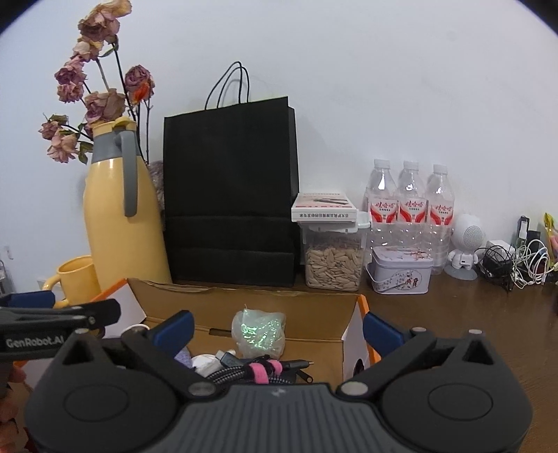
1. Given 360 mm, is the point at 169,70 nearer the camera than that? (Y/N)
N
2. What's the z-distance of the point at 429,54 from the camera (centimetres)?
Roughly 36.9 cm
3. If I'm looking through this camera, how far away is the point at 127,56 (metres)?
Roughly 0.465 m
